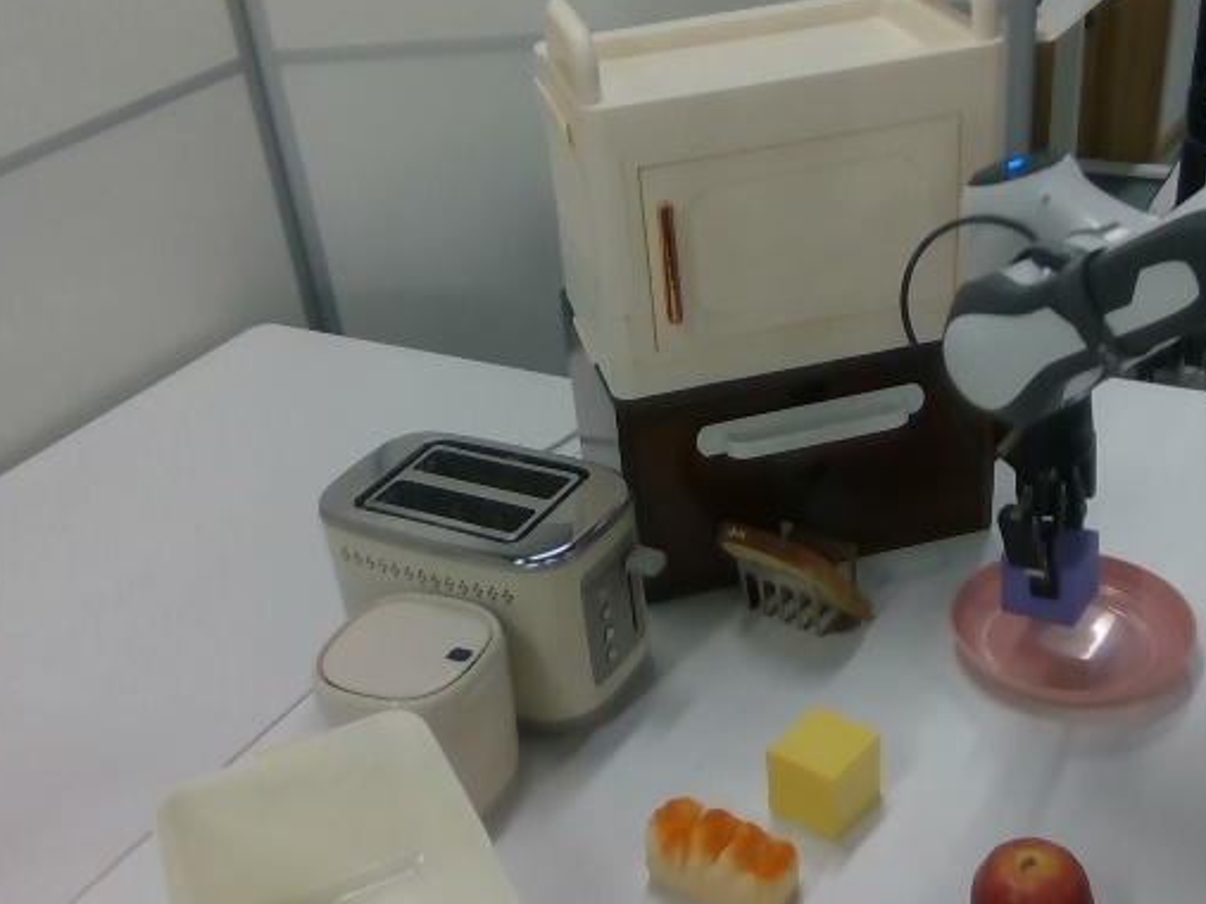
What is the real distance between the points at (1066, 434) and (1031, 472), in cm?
4.1
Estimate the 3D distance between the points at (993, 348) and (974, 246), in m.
0.137
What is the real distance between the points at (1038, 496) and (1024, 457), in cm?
3.3
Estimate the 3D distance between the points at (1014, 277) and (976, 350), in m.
0.054
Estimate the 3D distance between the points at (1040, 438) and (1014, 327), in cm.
20.8
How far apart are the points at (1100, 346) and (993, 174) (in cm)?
20.1
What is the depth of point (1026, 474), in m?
1.105
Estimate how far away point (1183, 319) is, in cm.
79.8
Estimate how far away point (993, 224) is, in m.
0.996
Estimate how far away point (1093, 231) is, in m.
0.952
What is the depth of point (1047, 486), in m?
1.113
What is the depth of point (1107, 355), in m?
0.849
